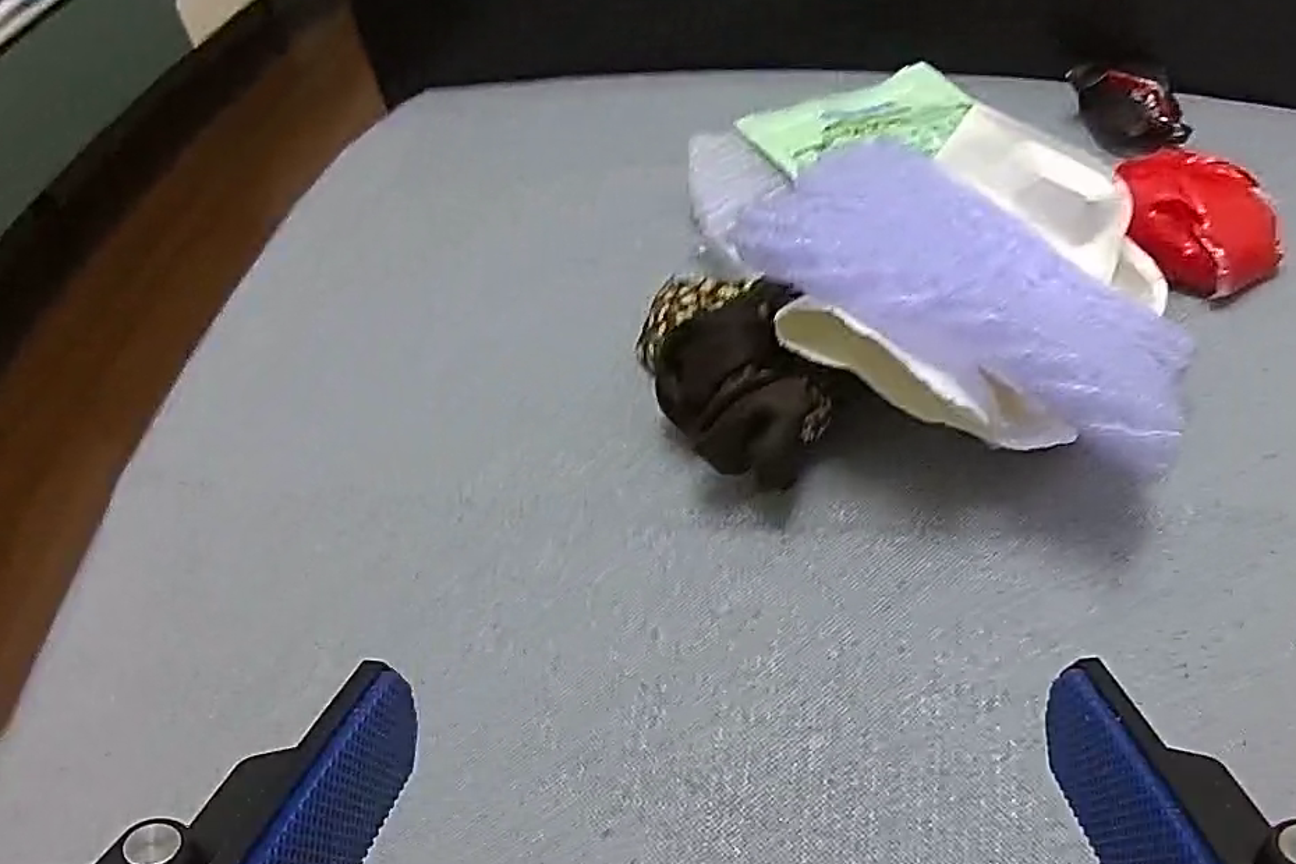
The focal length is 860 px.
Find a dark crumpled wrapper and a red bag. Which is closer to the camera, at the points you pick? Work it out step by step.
Dark crumpled wrapper: pixel (733, 375), depth ≈ 24.4 cm
Red bag: pixel (1207, 218), depth ≈ 28.5 cm
Compare the depths: 24.4 < 28.5
Answer: dark crumpled wrapper
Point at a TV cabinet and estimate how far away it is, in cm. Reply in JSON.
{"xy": [56, 89], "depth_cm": 88.3}
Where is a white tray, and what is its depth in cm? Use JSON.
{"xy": [1054, 193], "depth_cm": 27.5}
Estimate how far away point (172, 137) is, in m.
1.316
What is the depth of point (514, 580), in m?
0.250
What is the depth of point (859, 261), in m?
0.224
